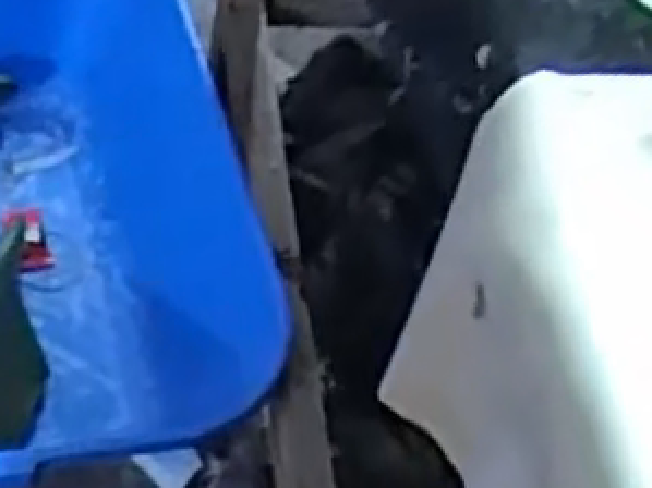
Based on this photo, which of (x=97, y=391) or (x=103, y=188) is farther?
(x=103, y=188)

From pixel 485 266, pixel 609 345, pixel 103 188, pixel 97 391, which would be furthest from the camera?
pixel 103 188

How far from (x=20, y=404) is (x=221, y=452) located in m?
0.174

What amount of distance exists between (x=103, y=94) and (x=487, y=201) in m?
0.995

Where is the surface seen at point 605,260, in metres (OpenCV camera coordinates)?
(0.088, 0.005, 0.455)

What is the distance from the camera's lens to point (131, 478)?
1.158 meters

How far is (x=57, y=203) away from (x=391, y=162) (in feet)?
1.056

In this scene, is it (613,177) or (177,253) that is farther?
(177,253)

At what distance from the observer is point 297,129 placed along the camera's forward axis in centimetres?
136.2

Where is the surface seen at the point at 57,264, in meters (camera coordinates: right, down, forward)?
(-0.249, 0.020, 1.280)

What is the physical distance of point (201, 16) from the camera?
1.448 meters

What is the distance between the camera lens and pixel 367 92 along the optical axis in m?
1.328

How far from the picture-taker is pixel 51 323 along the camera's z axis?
1.244m

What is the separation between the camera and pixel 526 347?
472mm

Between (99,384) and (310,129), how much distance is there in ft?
1.050

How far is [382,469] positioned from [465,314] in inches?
23.33

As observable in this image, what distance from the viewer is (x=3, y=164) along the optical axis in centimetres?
135.7

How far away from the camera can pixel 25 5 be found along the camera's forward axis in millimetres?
1390

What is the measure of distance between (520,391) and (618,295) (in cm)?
5.1

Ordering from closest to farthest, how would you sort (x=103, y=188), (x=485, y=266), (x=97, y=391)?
1. (x=485, y=266)
2. (x=97, y=391)
3. (x=103, y=188)

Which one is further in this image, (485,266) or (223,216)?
(223,216)

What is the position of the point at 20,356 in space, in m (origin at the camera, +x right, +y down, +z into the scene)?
(-0.263, 0.098, 1.188)

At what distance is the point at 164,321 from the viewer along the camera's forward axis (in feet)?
4.143
